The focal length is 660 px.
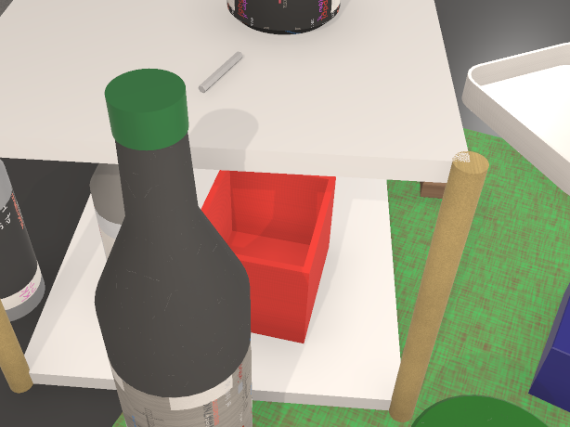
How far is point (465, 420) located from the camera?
321 millimetres

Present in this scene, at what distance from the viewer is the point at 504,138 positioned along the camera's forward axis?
0.73 m

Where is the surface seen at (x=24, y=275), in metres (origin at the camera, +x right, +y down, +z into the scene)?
(-0.207, 0.049, 0.523)

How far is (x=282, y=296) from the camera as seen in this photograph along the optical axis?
480 millimetres

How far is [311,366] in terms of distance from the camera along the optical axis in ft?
1.63

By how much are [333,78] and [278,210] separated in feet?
0.66

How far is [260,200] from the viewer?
1.847 ft

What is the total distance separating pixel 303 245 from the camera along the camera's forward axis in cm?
58.5

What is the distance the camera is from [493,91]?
31.47 inches

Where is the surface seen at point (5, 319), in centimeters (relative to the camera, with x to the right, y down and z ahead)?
(-18.8, 7.1, 44.1)

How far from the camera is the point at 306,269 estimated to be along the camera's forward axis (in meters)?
0.46

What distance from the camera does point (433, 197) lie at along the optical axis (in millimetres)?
659

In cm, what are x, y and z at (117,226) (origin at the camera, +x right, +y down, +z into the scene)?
(-12.0, 0.9, 47.1)

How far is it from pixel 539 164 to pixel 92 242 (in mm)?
454
